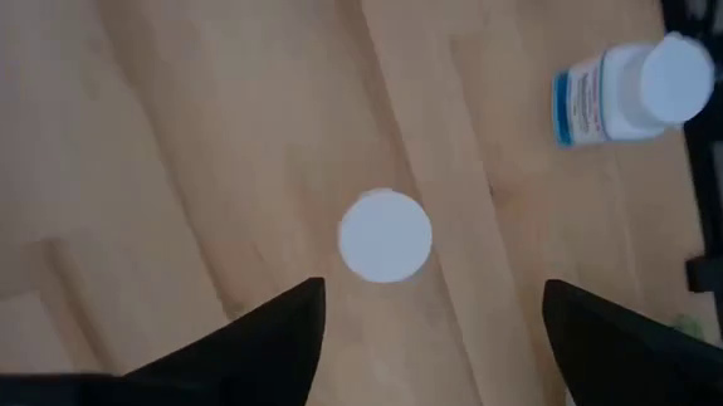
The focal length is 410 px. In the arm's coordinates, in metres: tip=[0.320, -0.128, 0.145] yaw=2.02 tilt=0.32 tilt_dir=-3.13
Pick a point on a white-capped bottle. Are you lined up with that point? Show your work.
White-capped bottle: at (386, 235)
Where the gripper would land: (401, 258)
Offset right in the picture ≈ -0.008 m
Offset up in the picture ≈ 0.012 m
Picture right, in the arm's axes = (cos(yaw), sin(yaw)) = (cos(2.02), sin(2.02)) = (-0.434, 0.901)
Picture up, in the arm's axes = (-sin(yaw), cos(yaw)) = (-0.901, -0.434)
Move = offset right × picture right + offset up × picture up = -0.008 × (-0.434, 0.901) + 0.012 × (-0.901, -0.434) = (-0.007, -0.012) m
Goal = tip + move = (0.320, -0.128) + (-0.007, -0.012) = (0.313, -0.140) m
Distance to move = √((-0.007)² + (-0.012)²) = 0.014 m
Lined up (within 0.02 m)? 0.014 < 0.02, so yes
